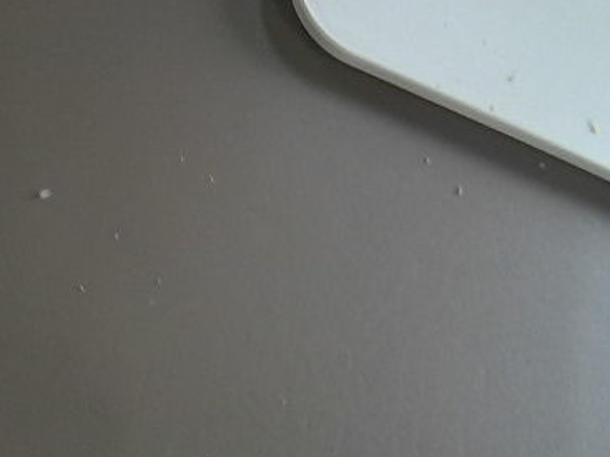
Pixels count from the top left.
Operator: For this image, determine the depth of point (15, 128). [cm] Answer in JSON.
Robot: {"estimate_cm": 26.0}
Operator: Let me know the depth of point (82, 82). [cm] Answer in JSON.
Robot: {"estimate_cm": 27.5}
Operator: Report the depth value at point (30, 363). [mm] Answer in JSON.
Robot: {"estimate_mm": 240}
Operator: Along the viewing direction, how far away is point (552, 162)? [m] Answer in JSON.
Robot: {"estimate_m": 0.357}
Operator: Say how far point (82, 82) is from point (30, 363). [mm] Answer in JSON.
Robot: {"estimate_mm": 102}
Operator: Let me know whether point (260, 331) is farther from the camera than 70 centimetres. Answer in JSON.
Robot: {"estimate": false}
